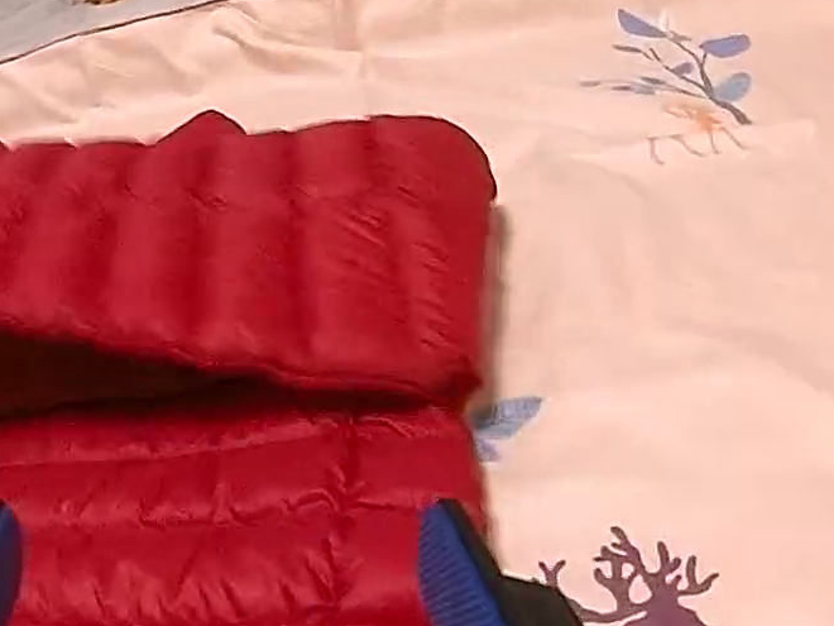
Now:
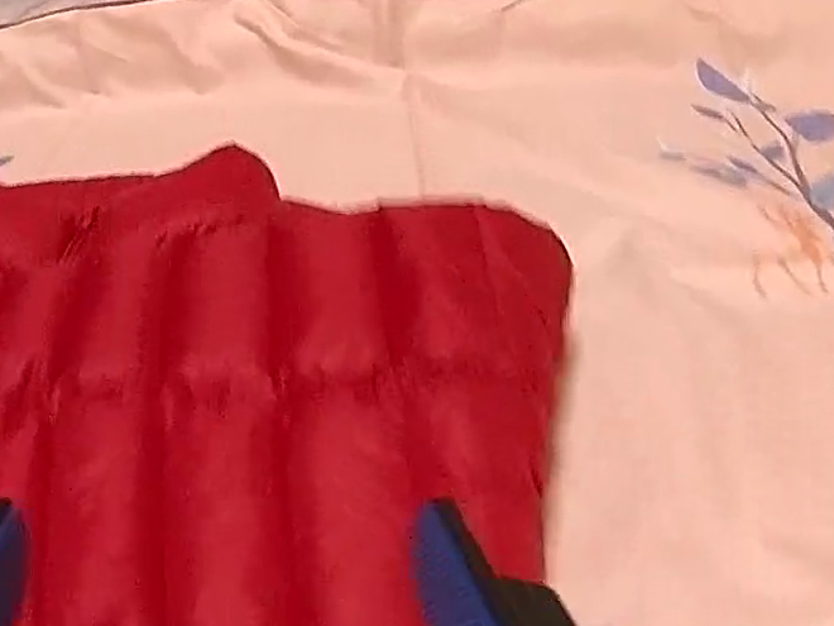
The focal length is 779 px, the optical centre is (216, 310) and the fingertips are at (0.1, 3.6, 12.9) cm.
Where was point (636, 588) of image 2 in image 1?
[546, 365]
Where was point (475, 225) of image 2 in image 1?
[398, 131]
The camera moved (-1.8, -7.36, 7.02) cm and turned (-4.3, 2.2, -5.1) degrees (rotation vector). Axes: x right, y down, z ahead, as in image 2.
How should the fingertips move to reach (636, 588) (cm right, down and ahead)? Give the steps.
In image 1: (546, 365)
Lens distortion: too large to triangulate
Estimated depth ≈ 19.7 cm
Right of the camera ≈ 12.5 cm
Down from the camera ≈ 8.3 cm
Offset = (right, down, depth) - fingertips = (12.5, 8.3, 19.7) - (0.1, 3.6, 12.9) = (12.4, 4.7, 6.8) cm
Is that point where the fingertips would close? no
